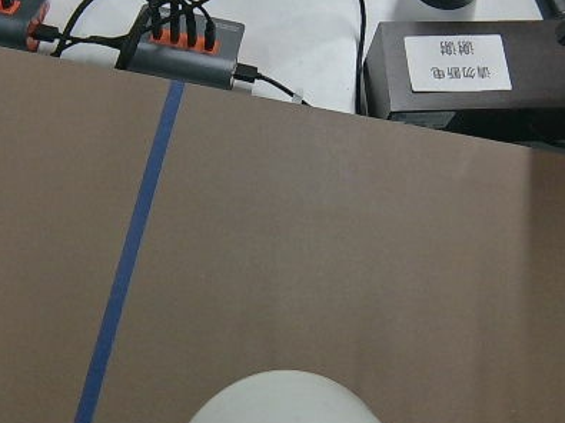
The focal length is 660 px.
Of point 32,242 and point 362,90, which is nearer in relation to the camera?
point 32,242

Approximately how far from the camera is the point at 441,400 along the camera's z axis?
1.335 ft

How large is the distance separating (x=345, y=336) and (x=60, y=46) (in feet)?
1.022

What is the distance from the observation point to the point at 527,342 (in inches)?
16.61

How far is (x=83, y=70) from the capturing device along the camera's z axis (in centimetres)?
45.4

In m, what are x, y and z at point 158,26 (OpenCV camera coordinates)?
(-0.099, -0.148, 0.522)

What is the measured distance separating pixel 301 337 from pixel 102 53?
30.8 centimetres

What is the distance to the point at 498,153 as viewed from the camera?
0.460 m

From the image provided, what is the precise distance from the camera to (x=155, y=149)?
1.446ft

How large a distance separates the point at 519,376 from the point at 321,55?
0.319 m

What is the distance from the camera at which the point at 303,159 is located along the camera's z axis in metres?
0.447

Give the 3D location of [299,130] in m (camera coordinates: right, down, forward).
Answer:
(0.012, -0.056, 0.453)

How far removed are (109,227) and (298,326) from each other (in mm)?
135

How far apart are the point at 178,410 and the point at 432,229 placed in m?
0.198

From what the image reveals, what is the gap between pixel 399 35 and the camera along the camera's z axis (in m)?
0.524

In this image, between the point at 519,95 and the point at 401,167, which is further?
the point at 519,95

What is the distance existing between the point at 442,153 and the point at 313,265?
121mm

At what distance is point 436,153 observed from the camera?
0.456 m

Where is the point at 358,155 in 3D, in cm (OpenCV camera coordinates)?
(5.2, -3.9, 45.1)

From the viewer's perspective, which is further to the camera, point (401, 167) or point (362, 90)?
point (362, 90)

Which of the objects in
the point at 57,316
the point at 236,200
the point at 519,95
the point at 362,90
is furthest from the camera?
the point at 362,90

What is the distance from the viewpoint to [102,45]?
0.557 metres

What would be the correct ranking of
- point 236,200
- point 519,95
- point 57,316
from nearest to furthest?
point 57,316 < point 236,200 < point 519,95
